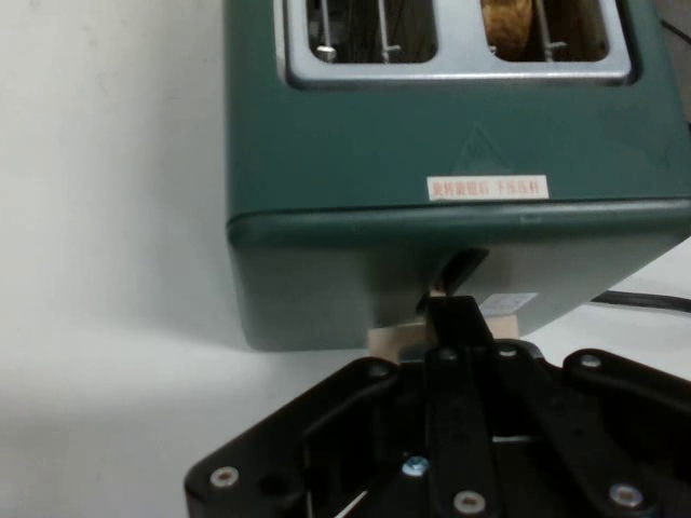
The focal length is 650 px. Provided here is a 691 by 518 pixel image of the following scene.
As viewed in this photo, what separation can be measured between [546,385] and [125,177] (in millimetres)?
245

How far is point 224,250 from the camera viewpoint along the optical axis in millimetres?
308

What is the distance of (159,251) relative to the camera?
1.001ft

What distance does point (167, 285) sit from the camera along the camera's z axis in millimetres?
300

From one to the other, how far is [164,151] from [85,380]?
4.51 inches

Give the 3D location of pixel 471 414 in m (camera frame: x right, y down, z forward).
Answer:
(0.022, 0.028, 0.118)

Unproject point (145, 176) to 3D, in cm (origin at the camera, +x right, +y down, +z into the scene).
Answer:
(-9.7, -4.0, 31.7)

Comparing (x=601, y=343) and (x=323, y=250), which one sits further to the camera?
(x=601, y=343)

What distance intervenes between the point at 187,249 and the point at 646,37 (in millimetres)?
209

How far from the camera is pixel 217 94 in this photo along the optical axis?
0.336 metres

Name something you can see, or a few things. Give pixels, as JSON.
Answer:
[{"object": "lever", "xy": [394, 341]}]

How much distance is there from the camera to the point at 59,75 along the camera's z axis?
33.1cm

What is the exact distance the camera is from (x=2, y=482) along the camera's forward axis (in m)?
0.266

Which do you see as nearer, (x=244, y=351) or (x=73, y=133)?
(x=244, y=351)

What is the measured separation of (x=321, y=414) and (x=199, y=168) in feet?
0.717

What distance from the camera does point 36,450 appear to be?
271mm

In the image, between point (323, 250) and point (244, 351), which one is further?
point (244, 351)

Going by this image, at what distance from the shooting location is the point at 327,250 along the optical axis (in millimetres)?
160
